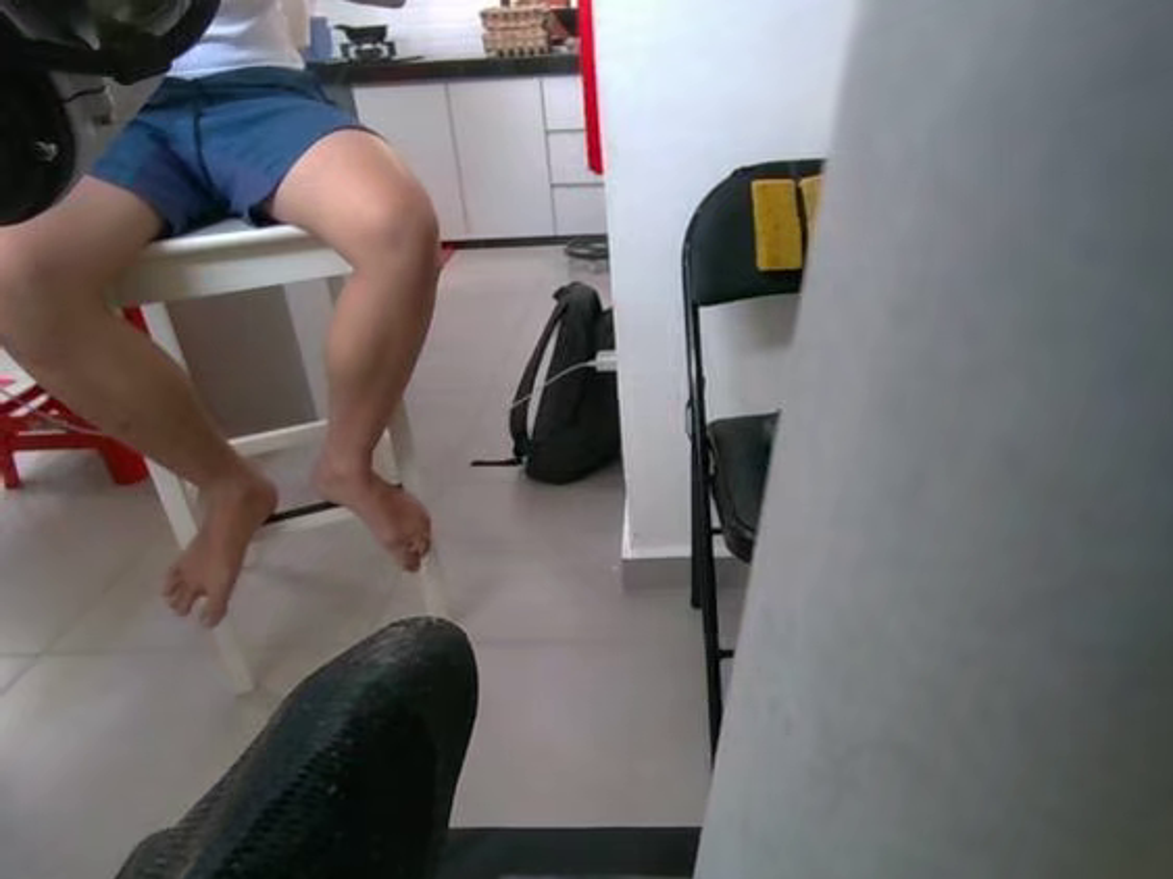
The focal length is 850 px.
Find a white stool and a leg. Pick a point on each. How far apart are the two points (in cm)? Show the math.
White stool: at (223, 259), depth ≈ 92.7 cm
Leg: at (348, 192), depth ≈ 89.6 cm
Gap across the image ≈ 16.3 cm
Depth gap = 92.7 - 89.6 = 3.1 cm
Distance = √(gap across the image² + depth gap²) = √(16.3² + 3.1²) = 16.6 cm
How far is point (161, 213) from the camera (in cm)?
91.4
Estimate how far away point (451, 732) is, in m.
0.090
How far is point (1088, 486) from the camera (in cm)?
7.2
